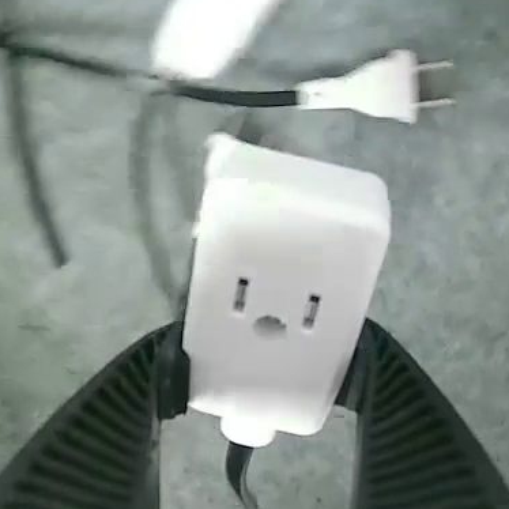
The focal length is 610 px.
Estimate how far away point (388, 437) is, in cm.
9.7
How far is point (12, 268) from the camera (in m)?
0.250
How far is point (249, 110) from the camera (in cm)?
22.8
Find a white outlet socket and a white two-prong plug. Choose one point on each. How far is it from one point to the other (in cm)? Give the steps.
White outlet socket: at (279, 298), depth ≈ 11.2 cm
White two-prong plug: at (374, 87), depth ≈ 21.2 cm
Difference in the image plane ≈ 7.1 cm
Depth difference = 21.2 − 11.2 = 10.0 cm
Distance = √(difference in the image plane² + depth difference²) = √(7.1² + 10.0²) = 12.3 cm
